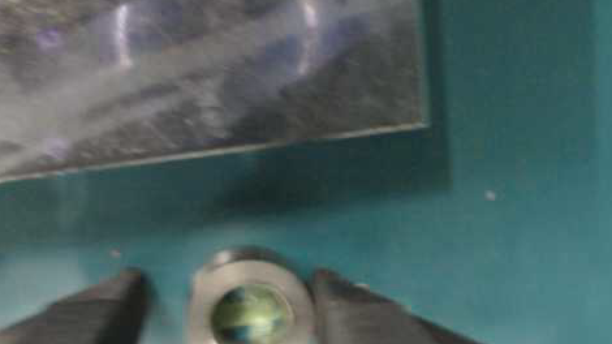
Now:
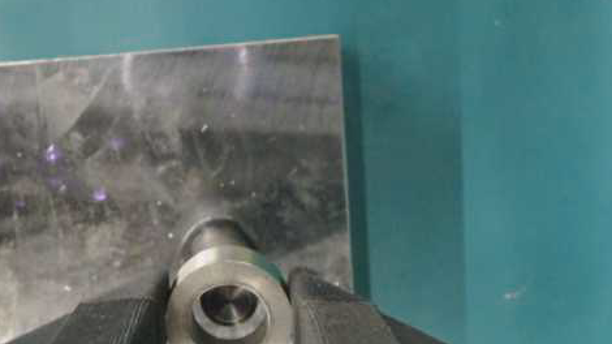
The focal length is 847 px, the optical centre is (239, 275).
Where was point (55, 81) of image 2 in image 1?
out of view
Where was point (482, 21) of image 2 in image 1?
out of view
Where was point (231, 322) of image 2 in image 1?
moved
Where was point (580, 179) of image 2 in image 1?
out of view
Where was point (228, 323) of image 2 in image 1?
moved
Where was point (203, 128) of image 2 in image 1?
out of view
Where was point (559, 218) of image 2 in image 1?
out of view
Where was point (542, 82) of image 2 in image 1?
out of view
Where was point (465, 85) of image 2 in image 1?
out of view
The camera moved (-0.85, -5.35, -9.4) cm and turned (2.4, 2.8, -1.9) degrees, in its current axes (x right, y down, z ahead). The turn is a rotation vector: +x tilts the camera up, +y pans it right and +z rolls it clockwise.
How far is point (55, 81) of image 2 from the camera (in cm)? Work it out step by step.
Same point in image 1: out of view, so can't triangulate
Estimated depth: about 20.6 cm
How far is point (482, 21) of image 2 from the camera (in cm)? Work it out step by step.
Same point in image 1: out of view, so can't triangulate
Estimated depth: about 23.5 cm
